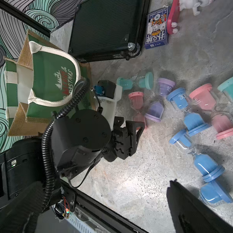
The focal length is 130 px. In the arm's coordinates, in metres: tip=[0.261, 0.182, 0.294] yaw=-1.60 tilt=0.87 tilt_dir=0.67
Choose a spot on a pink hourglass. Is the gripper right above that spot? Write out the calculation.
Pink hourglass: at (135, 98)
Spot straight below the gripper: (173, 153)
Error right in the picture ≈ -0.079 m
Error up in the picture ≈ 0.139 m
Picture right, in the arm's axes = (cos(yaw), sin(yaw)) = (cos(-1.60), sin(-1.60)) = (-0.029, -1.000)
Picture up, in the arm's axes = (-sin(yaw), cos(yaw)) = (1.000, -0.029)
Move = error right × picture right + error up × picture up = -0.079 × (-0.029, -1.000) + 0.139 × (1.000, -0.029) = (0.141, 0.075) m
Target = tip + move = (0.261, 0.182) + (0.141, 0.075) = (0.402, 0.257) m
Distance to move = √(0.141² + 0.075²) = 0.160 m
Lined up (within 0.02 m)? 0.160 ≥ 0.02, so no
